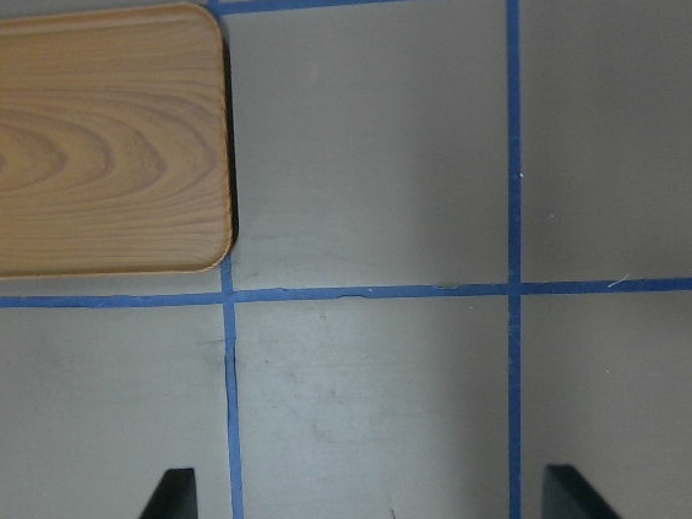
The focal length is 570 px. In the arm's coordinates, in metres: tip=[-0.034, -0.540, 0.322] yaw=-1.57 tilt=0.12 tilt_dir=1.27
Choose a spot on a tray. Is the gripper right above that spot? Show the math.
Tray: pixel (77, 154)
Where the gripper would land: (379, 316)
Offset right in the image ≈ -0.260 m
Offset up in the image ≈ 0.141 m
Image right, in the arm's axes = (cos(yaw), sin(yaw)) = (cos(-1.57), sin(-1.57)) = (0.001, -1.000)
Image up, in the arm's axes = (-sin(yaw), cos(yaw)) = (1.000, 0.001)
Move = offset right * image right + offset up * image up = -0.260 * (0.001, -1.000) + 0.141 * (1.000, 0.001) = (0.141, 0.260) m
Goal = tip + move = (-0.034, -0.540) + (0.141, 0.260) = (0.107, -0.280) m
Length of the move = sqrt(0.141^2 + 0.260^2) = 0.296 m
Lined up (within 0.02 m)? 0.296 >= 0.02, so no
